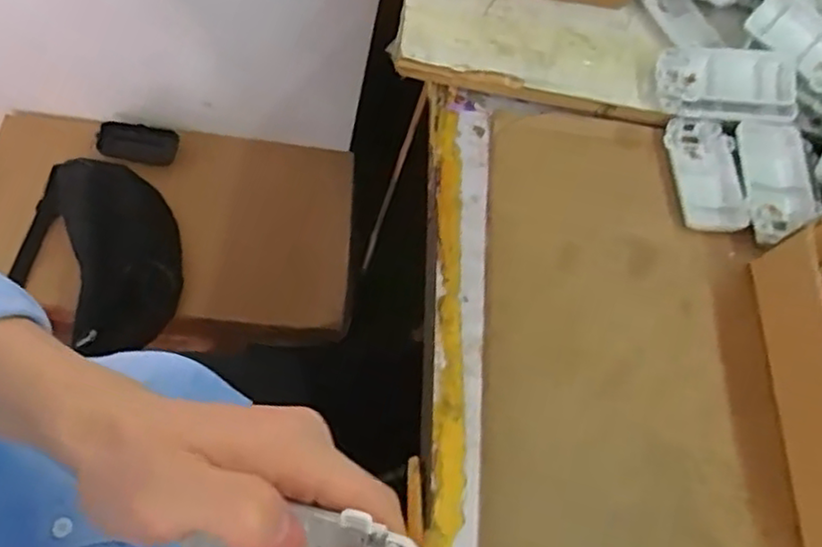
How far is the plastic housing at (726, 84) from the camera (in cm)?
52.2
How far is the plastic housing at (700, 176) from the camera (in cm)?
50.6
